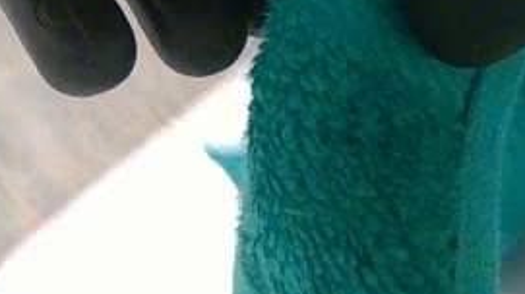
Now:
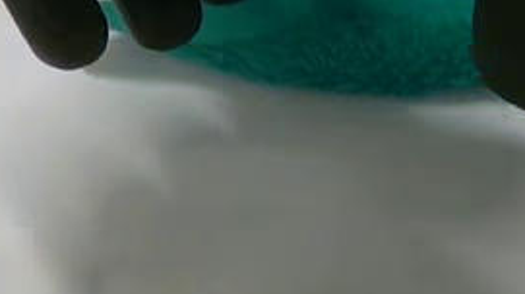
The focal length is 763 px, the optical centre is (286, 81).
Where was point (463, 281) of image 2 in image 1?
out of view
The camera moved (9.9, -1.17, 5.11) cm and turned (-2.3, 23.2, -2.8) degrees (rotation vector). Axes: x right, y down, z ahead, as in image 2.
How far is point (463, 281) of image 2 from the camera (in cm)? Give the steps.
In image 1: out of view, so can't triangulate
Depth by eye ≈ 22.7 cm
